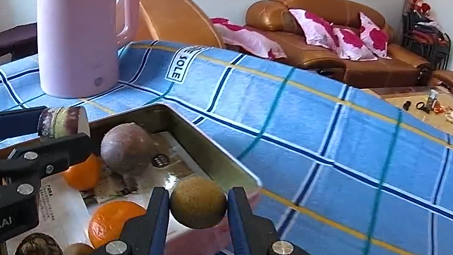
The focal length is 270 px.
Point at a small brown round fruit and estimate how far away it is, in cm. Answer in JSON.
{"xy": [126, 146], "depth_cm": 22.4}
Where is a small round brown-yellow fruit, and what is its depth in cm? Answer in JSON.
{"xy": [198, 202], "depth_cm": 11.5}
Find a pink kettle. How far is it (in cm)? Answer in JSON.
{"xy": [80, 43], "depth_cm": 35.6}
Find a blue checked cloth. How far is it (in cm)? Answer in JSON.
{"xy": [357, 178], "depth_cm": 25.8}
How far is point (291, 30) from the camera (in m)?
2.129
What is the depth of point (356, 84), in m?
1.927
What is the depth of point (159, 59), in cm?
42.9
